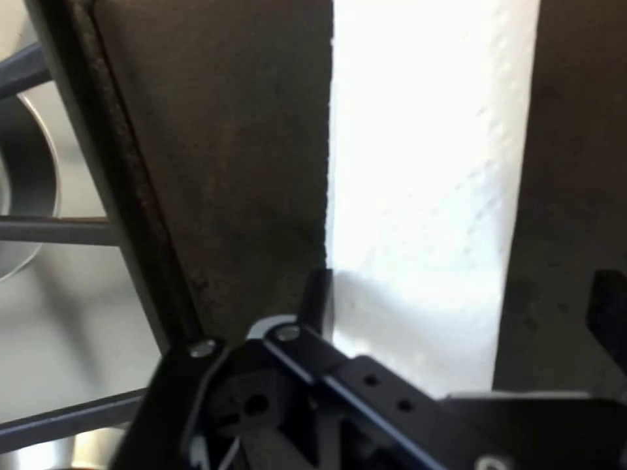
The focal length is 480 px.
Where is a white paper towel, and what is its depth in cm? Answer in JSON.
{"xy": [431, 82], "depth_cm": 14.9}
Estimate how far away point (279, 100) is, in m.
0.158
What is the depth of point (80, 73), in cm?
14.2
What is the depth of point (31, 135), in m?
0.233
